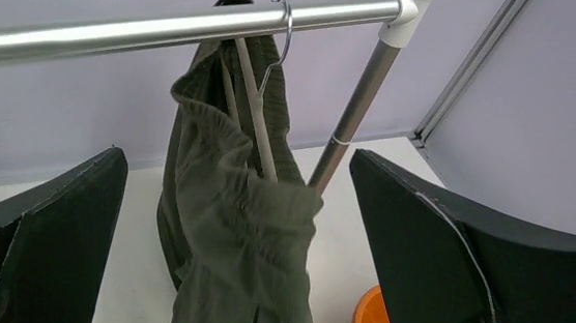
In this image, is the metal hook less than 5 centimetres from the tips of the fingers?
No.
